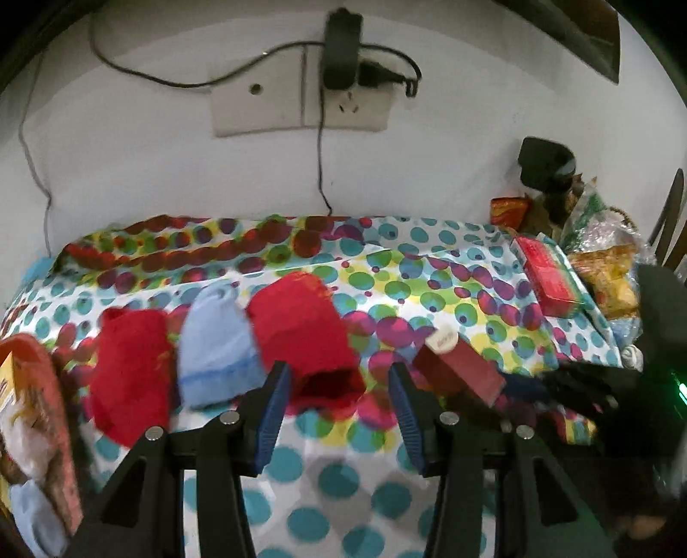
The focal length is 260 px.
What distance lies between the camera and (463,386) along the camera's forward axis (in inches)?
5.66

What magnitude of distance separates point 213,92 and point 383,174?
0.198 metres

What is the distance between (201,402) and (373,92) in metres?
0.289

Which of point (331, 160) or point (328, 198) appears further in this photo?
point (328, 198)

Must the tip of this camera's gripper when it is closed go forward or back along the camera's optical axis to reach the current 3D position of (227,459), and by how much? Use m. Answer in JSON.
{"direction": "back", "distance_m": 0.074}

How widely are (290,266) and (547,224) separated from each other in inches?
14.77

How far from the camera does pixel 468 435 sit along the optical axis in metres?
0.064

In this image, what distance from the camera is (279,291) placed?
6.50 inches

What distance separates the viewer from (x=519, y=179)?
0.292 m

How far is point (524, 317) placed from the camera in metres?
0.214

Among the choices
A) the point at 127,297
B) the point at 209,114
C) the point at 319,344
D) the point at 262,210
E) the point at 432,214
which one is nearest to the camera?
the point at 319,344

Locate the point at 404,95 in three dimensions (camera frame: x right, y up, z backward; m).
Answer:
(0.065, 0.199, -0.199)

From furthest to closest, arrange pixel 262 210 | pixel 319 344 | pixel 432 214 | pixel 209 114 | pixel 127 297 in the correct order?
pixel 432 214 > pixel 262 210 > pixel 127 297 > pixel 209 114 > pixel 319 344

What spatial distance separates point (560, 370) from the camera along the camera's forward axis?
0.432ft

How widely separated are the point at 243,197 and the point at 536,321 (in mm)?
323

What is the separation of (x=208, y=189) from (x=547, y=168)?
395mm

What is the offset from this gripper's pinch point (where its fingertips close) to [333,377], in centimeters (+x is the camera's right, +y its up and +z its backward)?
(-0.3, -1.2, -1.5)

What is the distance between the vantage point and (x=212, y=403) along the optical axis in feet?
0.463

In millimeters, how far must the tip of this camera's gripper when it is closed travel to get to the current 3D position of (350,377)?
19

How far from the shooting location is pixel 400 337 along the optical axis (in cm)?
20.0

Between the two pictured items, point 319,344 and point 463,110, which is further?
point 463,110

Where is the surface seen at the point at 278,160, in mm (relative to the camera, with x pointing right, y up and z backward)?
(-61, 135, -235)

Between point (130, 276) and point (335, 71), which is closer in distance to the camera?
point (335, 71)

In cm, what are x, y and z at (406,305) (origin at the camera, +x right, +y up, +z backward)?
(5.9, -0.8, -22.4)

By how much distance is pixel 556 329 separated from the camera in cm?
21.2

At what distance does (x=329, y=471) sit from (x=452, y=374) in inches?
3.76

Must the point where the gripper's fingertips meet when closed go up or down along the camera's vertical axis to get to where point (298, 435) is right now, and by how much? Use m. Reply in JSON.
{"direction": "down", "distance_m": 0.052}
